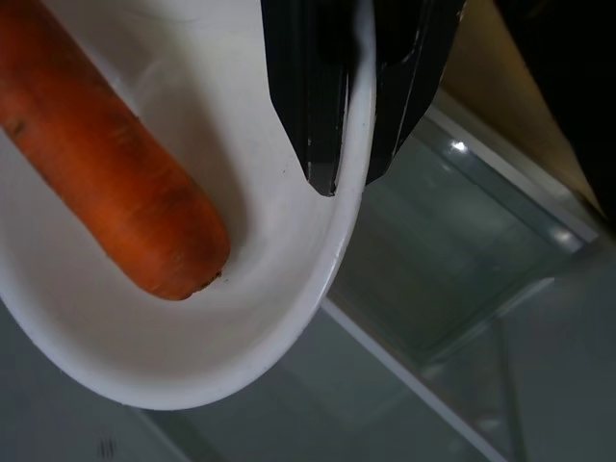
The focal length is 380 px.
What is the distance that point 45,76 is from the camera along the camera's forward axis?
0.405ft

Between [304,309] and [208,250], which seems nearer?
[304,309]

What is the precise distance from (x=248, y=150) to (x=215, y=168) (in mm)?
17

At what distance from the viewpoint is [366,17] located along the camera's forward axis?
0.06 metres

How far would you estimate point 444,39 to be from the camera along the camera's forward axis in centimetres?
6.4

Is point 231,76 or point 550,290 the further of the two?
point 550,290

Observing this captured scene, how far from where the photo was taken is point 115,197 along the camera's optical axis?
0.12m

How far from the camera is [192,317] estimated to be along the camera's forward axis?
5.28 inches

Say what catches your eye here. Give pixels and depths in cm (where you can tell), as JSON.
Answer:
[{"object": "carrot", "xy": [107, 184], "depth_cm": 12.5}, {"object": "white bowl", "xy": [290, 290]}]

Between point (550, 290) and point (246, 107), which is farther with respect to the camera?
point (550, 290)

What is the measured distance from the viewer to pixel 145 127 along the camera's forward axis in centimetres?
15.4

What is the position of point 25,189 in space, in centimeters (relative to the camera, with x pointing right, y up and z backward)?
(-10.9, 1.9, -14.6)

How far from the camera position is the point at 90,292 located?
141 millimetres

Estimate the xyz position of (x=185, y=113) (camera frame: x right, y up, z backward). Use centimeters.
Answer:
(-4.7, 4.9, -14.7)

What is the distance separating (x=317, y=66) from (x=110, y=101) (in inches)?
4.09

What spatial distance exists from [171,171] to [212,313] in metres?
0.05

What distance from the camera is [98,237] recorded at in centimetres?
13.2

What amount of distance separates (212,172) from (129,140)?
0.03 m
